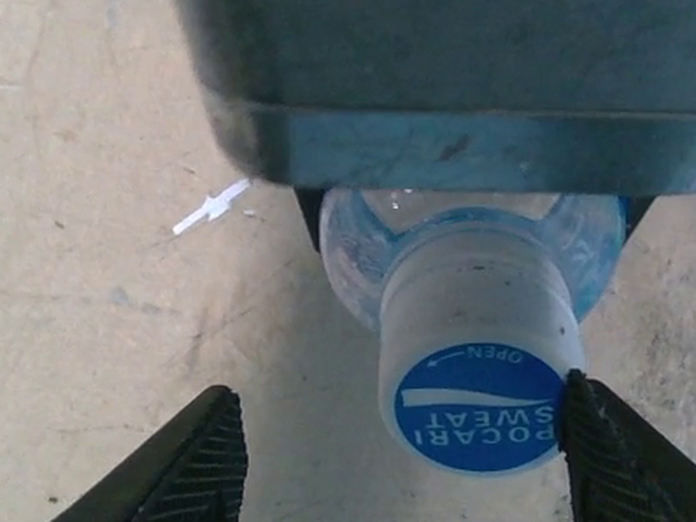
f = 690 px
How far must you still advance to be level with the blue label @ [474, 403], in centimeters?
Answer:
0.9 centimeters
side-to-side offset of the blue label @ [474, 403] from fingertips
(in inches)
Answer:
right by 0.4 inches
